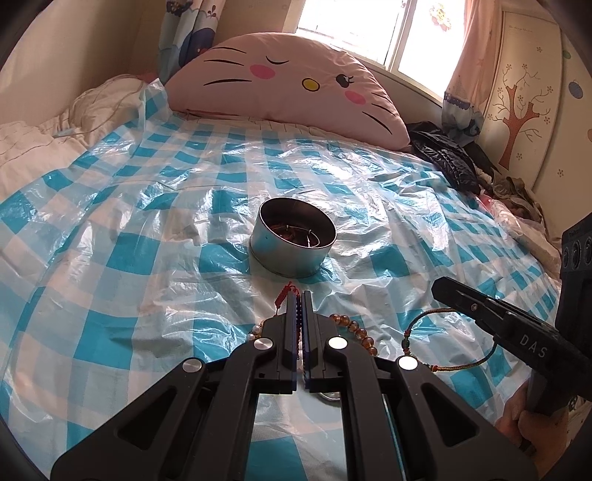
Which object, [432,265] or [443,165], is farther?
[443,165]

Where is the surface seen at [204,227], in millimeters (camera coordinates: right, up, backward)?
(-113, 18, -274)

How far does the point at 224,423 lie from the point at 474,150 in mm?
1710

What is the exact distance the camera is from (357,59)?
2.847 feet

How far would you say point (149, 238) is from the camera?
9.23 inches

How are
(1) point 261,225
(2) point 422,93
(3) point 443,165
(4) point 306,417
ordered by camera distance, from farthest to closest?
(2) point 422,93, (3) point 443,165, (1) point 261,225, (4) point 306,417

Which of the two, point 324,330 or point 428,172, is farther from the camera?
point 428,172

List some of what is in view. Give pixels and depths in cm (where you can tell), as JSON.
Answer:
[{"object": "pink cat-face pillow", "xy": [289, 81], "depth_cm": 72.1}, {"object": "amber bead bracelet", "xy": [355, 329]}, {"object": "black jacket", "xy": [448, 158], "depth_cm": 83.7}, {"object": "round metal tin", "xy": [292, 255], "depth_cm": 24.2}, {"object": "blue-checked plastic sheet", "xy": [111, 258], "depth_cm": 19.2}, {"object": "painted wardrobe", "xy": [518, 110]}]

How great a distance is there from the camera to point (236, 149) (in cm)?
55.8

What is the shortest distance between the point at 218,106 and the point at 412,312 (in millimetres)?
872

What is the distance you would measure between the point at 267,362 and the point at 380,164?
78.8cm

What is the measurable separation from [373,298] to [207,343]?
191 mm

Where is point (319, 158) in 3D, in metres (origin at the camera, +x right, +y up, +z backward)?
(0.072, 0.233, -0.613)

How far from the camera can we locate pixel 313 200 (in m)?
0.399

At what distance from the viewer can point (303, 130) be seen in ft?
2.612

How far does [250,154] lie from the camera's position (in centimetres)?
55.3

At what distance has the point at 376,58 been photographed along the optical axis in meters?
1.024

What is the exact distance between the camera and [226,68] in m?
0.636
